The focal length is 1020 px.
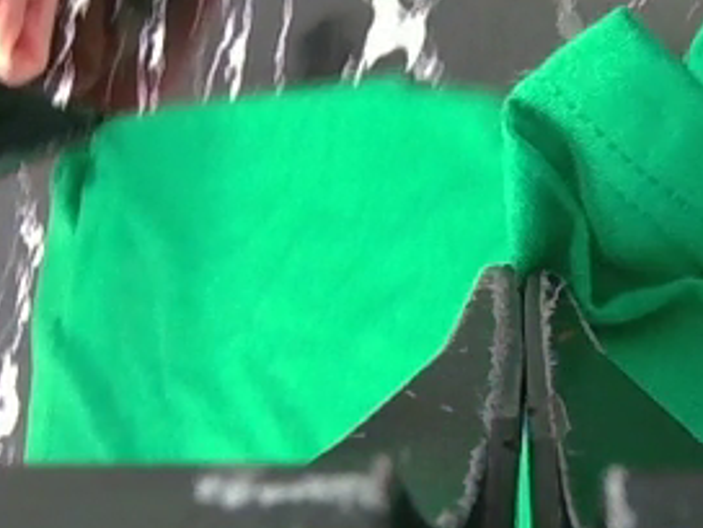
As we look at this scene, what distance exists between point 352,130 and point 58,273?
198 millimetres

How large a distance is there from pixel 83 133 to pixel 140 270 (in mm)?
78

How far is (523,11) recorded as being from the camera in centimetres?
29.1

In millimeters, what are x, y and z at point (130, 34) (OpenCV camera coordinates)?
(-100, -106, 480)

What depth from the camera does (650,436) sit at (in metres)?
0.085

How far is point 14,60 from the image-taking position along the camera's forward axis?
53.5cm

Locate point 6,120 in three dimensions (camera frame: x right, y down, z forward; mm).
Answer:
(-142, -61, 452)

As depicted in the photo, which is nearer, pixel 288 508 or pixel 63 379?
pixel 288 508

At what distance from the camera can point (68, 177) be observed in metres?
0.480

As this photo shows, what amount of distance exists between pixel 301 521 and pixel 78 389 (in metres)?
0.435

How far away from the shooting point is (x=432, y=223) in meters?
0.310

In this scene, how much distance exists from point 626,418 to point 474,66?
0.229m

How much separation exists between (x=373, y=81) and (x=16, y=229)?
27.7 cm

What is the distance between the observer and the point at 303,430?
1.147ft

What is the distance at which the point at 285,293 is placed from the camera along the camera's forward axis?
0.364 metres

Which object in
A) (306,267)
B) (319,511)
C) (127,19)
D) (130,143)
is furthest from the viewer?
(127,19)

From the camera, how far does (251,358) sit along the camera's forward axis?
0.375 metres

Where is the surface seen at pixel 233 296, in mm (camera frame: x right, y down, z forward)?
(-41, 11, 388)

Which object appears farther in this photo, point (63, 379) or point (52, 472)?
point (63, 379)

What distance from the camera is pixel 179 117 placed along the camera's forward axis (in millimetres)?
424

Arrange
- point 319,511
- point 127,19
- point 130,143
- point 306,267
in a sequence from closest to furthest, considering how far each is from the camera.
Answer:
1. point 319,511
2. point 306,267
3. point 130,143
4. point 127,19

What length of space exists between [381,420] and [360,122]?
0.253 meters
